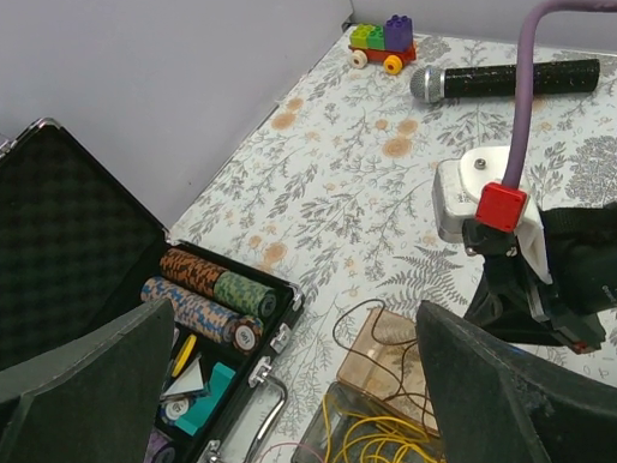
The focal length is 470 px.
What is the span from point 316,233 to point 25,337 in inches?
14.12

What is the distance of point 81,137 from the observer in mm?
563

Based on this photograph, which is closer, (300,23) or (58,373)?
(58,373)

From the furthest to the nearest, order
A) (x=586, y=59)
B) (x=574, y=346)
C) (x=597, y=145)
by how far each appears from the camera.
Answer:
(x=586, y=59) > (x=597, y=145) > (x=574, y=346)

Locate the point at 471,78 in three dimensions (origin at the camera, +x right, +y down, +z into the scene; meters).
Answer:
(0.217, -0.204, 0.642)

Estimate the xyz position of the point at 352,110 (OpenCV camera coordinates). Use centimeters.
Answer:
(6.6, -18.3, 72.7)

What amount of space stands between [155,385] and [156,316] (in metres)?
0.020

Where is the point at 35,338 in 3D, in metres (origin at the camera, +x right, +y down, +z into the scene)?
(-0.311, 0.122, 0.519)

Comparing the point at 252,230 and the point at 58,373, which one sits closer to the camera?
the point at 58,373

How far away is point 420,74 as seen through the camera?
0.661 meters

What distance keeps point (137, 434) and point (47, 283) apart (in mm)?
480

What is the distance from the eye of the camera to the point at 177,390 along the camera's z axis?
1.616 feet

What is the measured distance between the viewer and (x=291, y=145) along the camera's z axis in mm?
719

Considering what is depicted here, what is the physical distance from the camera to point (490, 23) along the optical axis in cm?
75.9

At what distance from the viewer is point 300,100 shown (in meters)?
0.781

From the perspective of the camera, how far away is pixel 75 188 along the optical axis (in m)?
0.532

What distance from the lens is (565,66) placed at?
60.7 centimetres

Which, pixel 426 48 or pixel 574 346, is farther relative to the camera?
pixel 426 48

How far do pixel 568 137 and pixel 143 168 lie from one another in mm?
547

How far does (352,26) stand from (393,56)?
196mm

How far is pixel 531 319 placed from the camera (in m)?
0.312

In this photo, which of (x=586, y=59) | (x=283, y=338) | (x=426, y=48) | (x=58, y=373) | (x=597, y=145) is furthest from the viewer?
(x=426, y=48)
